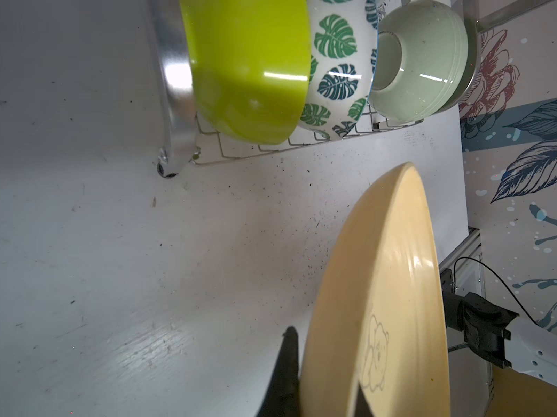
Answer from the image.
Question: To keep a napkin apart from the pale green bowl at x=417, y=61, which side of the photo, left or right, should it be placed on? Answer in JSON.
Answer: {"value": "left"}

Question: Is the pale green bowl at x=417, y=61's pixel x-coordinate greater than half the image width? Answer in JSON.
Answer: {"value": "yes"}

